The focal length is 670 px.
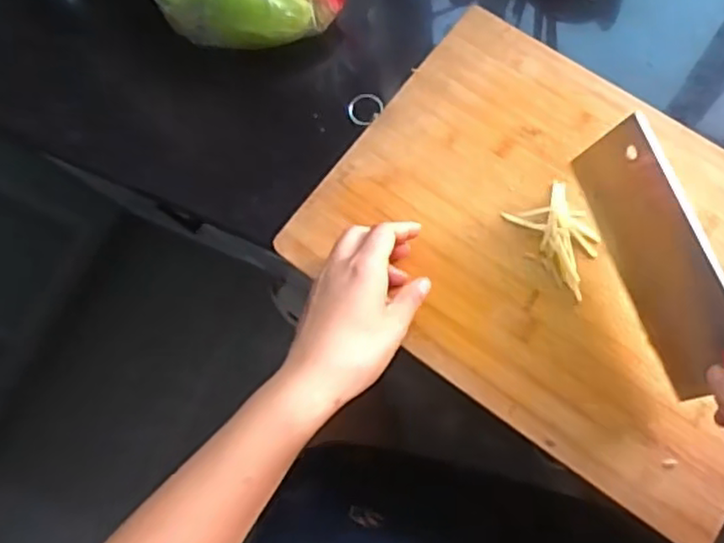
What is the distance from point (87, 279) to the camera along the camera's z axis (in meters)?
1.235

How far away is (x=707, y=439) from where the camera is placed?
45.3 cm

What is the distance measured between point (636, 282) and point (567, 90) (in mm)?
167

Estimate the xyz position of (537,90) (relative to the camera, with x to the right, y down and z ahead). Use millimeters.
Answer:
(147, -152, 532)

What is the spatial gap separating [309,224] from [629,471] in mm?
292

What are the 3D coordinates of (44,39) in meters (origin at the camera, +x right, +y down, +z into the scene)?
(-0.334, -0.254, 0.748)

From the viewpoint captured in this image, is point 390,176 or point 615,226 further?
point 390,176

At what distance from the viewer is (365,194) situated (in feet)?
1.753

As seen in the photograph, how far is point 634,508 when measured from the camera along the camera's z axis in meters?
0.457

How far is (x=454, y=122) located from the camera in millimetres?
534

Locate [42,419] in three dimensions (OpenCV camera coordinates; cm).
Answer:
(-52.2, 23.3, 127.3)

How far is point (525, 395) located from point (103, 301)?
0.964 meters

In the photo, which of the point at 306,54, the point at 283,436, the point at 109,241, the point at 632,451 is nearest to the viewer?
the point at 283,436

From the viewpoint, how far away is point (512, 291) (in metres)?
0.500

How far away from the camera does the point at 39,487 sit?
4.240 feet

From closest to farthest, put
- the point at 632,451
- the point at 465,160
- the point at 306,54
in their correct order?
the point at 632,451 → the point at 465,160 → the point at 306,54

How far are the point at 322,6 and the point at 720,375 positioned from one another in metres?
0.414

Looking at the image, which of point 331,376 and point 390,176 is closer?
point 331,376

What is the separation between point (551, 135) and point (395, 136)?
0.414 ft

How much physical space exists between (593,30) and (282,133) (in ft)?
1.563

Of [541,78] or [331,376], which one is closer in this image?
[331,376]

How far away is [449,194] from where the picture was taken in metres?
0.522

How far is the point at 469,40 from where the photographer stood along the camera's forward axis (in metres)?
0.547
